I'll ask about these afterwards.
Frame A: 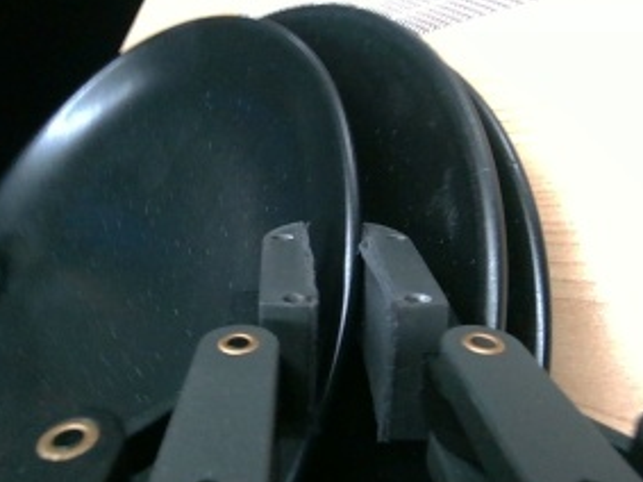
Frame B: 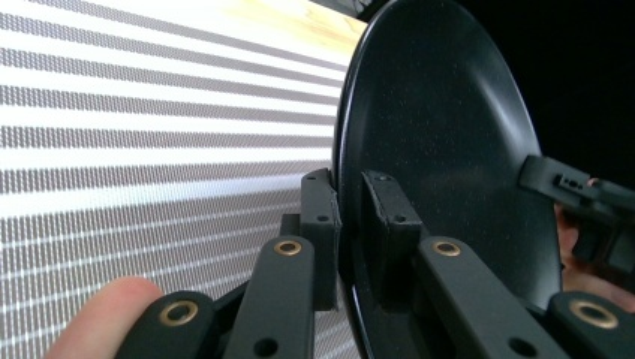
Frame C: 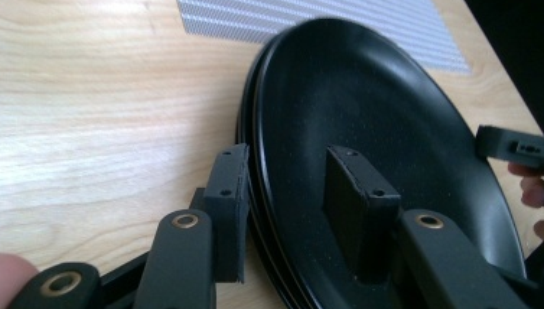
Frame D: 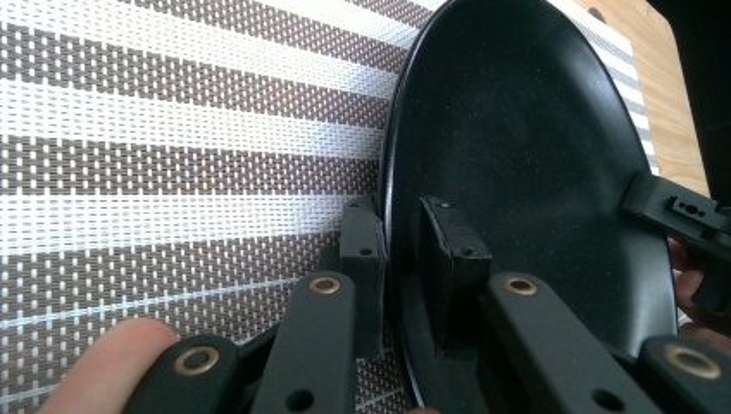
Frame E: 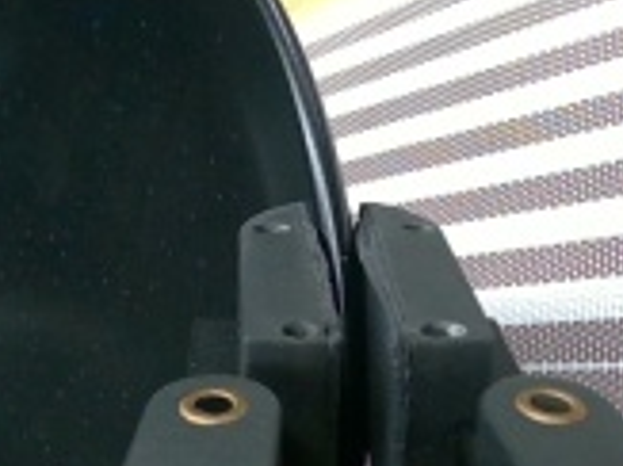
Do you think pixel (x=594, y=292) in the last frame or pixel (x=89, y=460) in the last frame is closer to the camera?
pixel (x=89, y=460) in the last frame
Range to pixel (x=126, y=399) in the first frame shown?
approx. 6.6 inches
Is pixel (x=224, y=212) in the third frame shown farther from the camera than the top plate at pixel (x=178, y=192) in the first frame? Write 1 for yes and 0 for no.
0
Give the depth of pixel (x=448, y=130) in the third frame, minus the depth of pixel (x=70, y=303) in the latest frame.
2.3 inches
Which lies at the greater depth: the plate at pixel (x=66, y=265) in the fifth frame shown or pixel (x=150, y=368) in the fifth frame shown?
the plate at pixel (x=66, y=265) in the fifth frame shown
